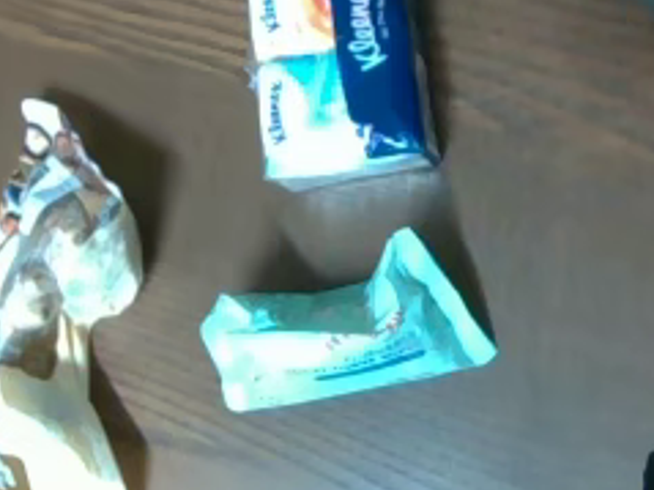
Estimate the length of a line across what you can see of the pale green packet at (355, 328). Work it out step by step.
Actual size ≈ 11.3 cm
Edge pixels: (222, 377), (456, 292)
Size in pixels = √((456 − 222)² + (377 − 292)²) = 249 px
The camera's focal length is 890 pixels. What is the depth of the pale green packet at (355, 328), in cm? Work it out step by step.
Depth = focal length × actual size ÷ size in pixels = 890 × 11.3 ÷ 249 = 40.4 cm
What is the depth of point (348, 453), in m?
0.42
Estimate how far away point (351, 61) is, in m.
0.39
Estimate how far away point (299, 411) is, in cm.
43.0
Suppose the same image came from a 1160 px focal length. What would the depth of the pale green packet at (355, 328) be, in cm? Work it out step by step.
Depth = focal length × actual size ÷ size in pixels = 1160 × 11.3 ÷ 249 = 52.6 cm
